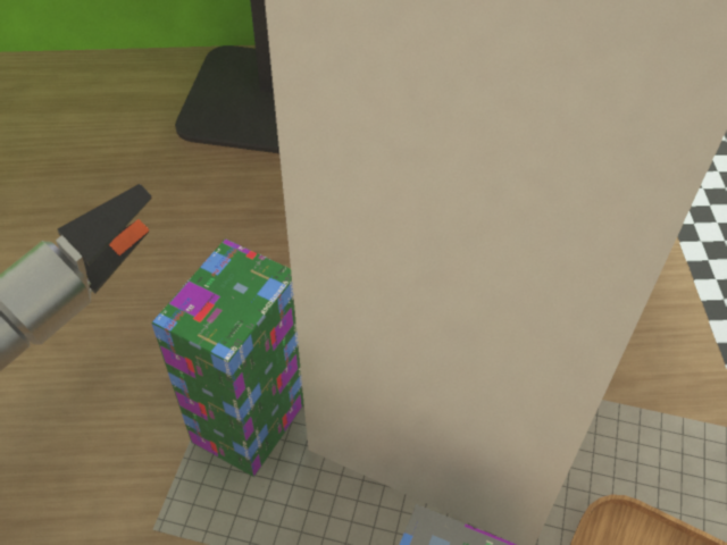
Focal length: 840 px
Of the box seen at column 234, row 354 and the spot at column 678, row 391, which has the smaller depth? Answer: box seen at column 234, row 354
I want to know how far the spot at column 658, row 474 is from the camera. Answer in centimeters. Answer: 70.8
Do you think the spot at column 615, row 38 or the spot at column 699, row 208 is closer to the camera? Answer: spot at column 615, row 38
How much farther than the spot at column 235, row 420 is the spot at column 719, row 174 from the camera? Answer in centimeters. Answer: 133.6
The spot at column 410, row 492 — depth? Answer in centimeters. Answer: 68.8
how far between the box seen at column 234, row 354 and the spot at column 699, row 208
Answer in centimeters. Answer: 159.1
